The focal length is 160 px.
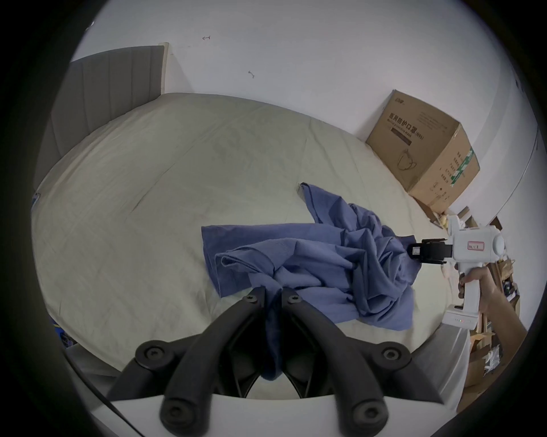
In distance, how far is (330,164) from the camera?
1.571 feet

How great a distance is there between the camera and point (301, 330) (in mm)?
65

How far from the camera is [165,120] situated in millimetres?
407

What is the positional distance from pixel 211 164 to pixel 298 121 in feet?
1.968

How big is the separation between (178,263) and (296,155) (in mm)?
406

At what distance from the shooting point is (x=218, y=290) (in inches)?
6.72

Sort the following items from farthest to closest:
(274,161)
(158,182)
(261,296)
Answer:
(274,161) > (158,182) > (261,296)

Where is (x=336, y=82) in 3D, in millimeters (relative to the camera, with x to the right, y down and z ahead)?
(396, -862, 724)

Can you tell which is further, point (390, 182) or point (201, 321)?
point (390, 182)

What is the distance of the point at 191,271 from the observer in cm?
17.9

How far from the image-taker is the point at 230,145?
0.381 metres

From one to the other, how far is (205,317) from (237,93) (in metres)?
1.119

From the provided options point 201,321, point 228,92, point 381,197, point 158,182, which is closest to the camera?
point 201,321

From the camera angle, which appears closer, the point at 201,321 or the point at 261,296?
the point at 261,296

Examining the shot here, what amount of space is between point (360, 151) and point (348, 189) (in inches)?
19.03

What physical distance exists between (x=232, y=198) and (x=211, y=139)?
0.228m

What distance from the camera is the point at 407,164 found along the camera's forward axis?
25.57 inches

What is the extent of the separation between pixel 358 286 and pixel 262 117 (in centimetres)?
69.4

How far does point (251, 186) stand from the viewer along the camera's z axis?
12.01 inches

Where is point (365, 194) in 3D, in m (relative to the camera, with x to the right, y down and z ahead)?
(0.278, -0.074, 0.434)

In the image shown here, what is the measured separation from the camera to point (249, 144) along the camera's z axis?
40.8 cm

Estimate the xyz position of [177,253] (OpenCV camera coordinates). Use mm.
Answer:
(-127, 45, 187)
